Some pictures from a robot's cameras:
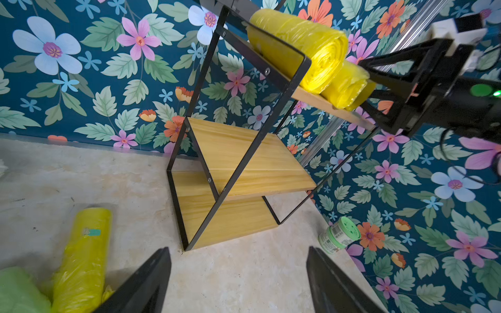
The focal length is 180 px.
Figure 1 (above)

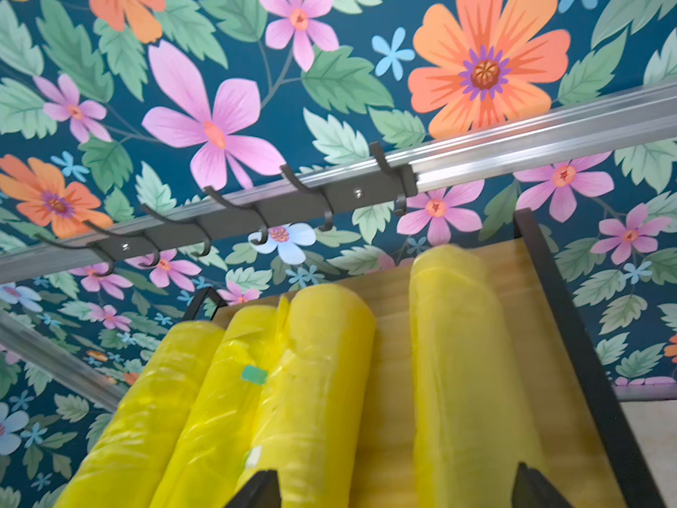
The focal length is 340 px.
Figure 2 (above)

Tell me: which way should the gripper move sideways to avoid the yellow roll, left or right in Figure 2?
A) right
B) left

B)

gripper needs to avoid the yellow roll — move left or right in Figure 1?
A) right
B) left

A)

